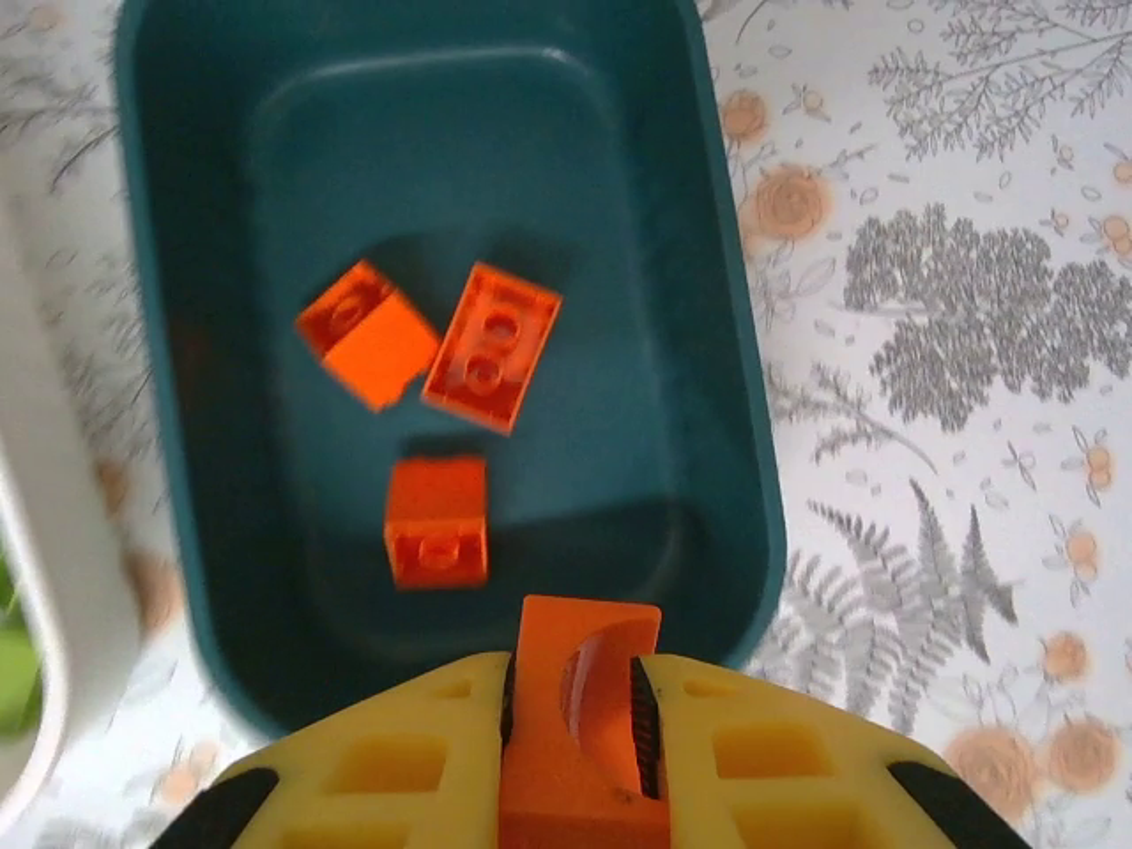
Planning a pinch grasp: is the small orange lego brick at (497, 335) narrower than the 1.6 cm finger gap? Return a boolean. false
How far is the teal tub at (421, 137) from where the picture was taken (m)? It's 0.252 m away.
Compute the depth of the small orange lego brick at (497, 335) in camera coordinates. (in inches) It's about 9.2 in away.
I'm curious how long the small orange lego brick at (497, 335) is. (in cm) Approximately 4.9 cm.
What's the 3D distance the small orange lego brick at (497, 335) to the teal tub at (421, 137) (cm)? Around 8.4 cm.
